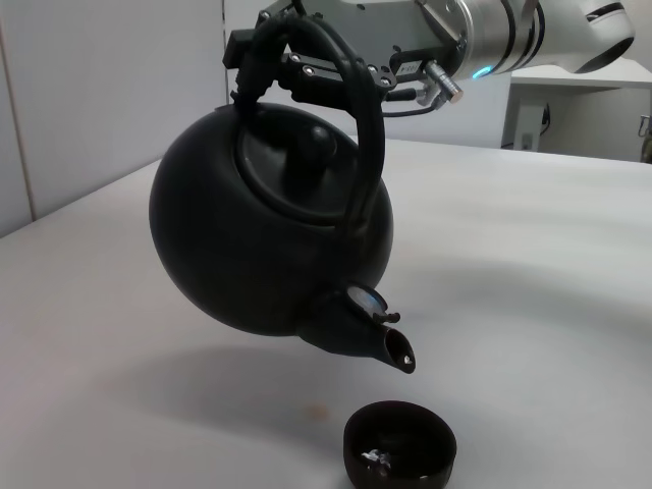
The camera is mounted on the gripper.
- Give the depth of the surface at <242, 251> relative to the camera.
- 0.27 m
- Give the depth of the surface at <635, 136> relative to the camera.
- 1.91 m
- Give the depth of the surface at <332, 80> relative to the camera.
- 0.29 m
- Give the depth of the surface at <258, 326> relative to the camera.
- 0.28 m
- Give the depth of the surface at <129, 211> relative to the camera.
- 0.62 m
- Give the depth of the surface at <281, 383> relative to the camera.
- 0.37 m
